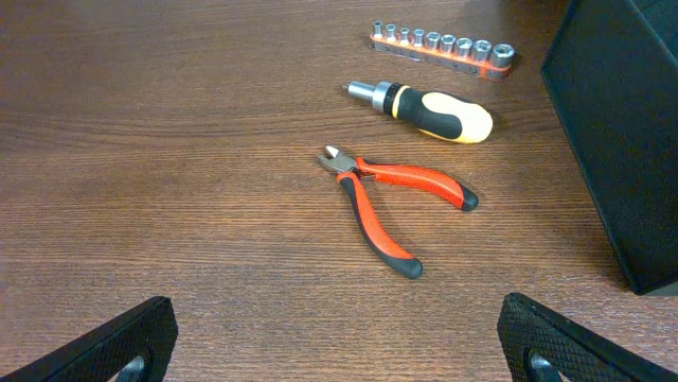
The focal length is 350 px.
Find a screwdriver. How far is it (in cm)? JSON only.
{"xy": [446, 117], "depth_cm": 22.6}
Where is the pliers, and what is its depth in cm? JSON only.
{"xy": [415, 176], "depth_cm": 22.3}
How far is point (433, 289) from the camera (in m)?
0.195
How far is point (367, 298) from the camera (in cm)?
19.7
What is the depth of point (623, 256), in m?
0.189
